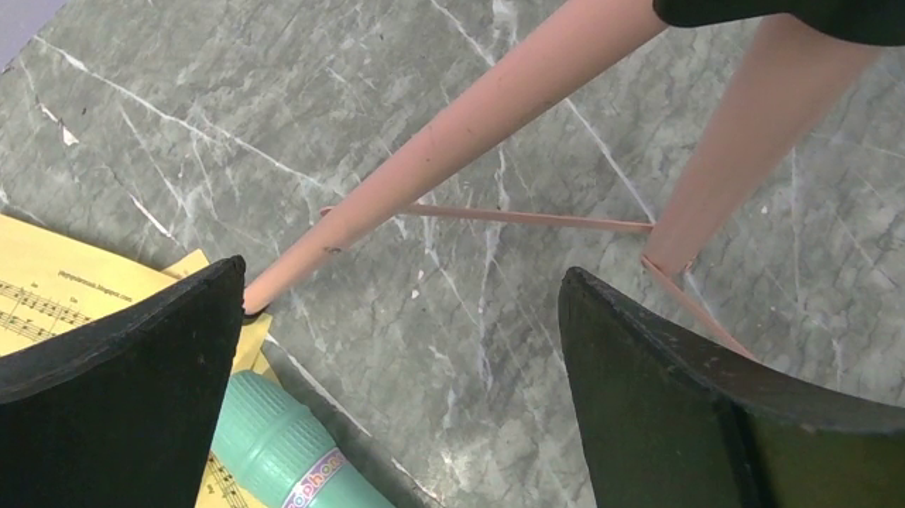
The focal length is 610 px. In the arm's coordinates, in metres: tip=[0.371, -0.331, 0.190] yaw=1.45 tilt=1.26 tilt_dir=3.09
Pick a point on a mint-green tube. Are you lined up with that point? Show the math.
Mint-green tube: at (274, 448)
Going straight down, the gripper lands at: (483, 357)
Error right in the picture ≈ -0.091 m
Error up in the picture ≈ -0.043 m
Picture right, in the arm's axes = (cos(yaw), sin(yaw)) = (cos(1.45), sin(1.45)) = (0.121, 0.993)
Picture up, in the arm's axes = (-sin(yaw), cos(yaw)) = (-0.993, 0.121)
Move = error right * picture right + error up * picture up = -0.091 * (0.121, 0.993) + (-0.043) * (-0.993, 0.121) = (0.032, -0.096) m
New position = tip + move = (0.371, -0.331) + (0.032, -0.096) = (0.403, -0.427) m
Distance to move = sqrt(0.032^2 + (-0.096)^2) = 0.101 m
Lined up (within 0.02 m)? 0.101 >= 0.02, so no
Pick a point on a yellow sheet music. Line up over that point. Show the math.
Yellow sheet music: at (28, 284)
Going straight down, the gripper lands at: (483, 357)
Error right in the picture ≈ -0.263 m
Error up in the picture ≈ 0.042 m
Picture right, in the arm's axes = (cos(yaw), sin(yaw)) = (cos(1.45), sin(1.45)) = (0.121, 0.993)
Picture up, in the arm's axes = (-sin(yaw), cos(yaw)) = (-0.993, 0.121)
Move = error right * picture right + error up * picture up = -0.263 * (0.121, 0.993) + 0.042 * (-0.993, 0.121) = (-0.074, -0.256) m
New position = tip + move = (0.371, -0.331) + (-0.074, -0.256) = (0.297, -0.587) m
Distance to move = sqrt((-0.074)^2 + (-0.256)^2) = 0.266 m
Lined up to begin with (within 0.02 m)? 0.266 >= 0.02, so no
